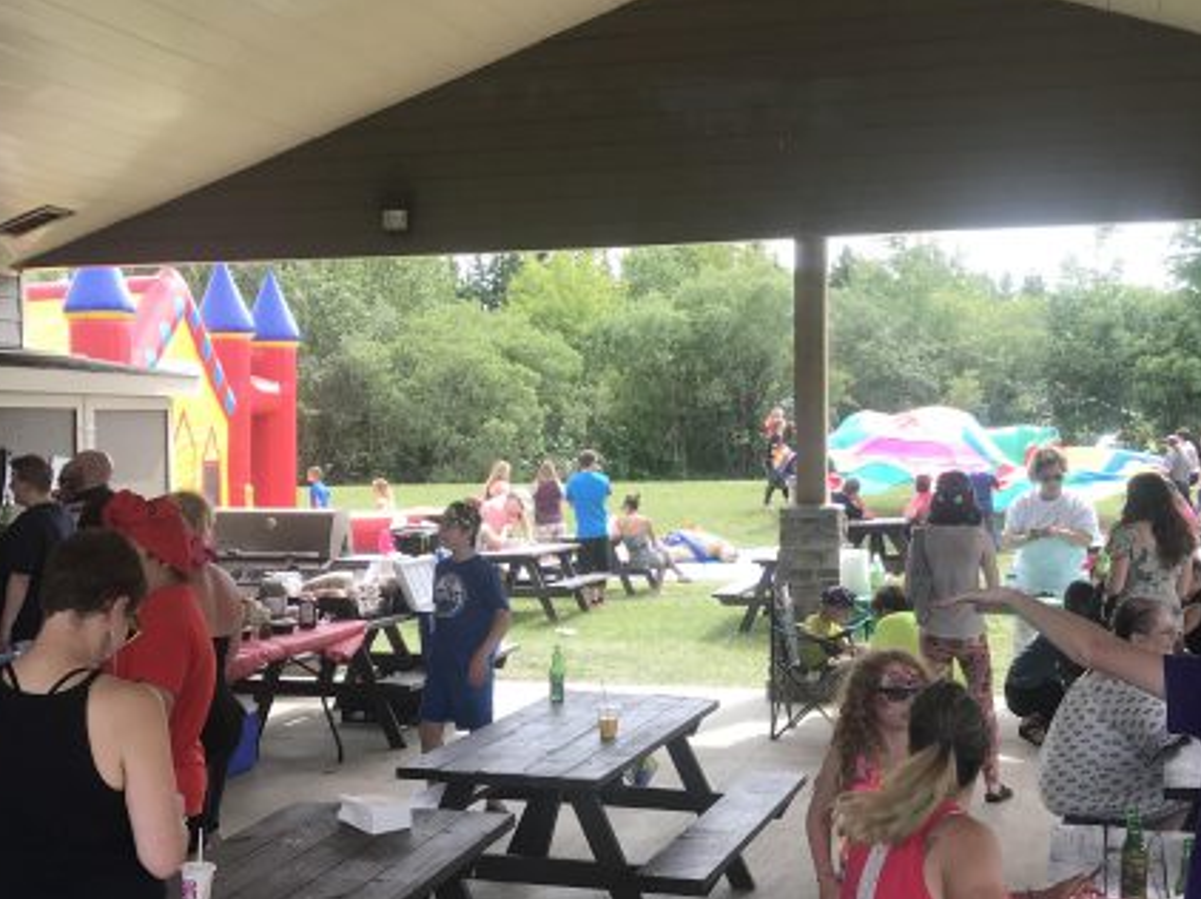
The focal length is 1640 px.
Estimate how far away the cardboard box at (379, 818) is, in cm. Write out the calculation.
Edges: (336, 815), (414, 817)
True span: about 21.3 cm
Apparent span = sqrt((414 - 336)^2 + (817 - 815)^2) = 78 px
Distance = focal length * true span / apparent span = 1640 * 21.3 / 78 = 447.8 cm
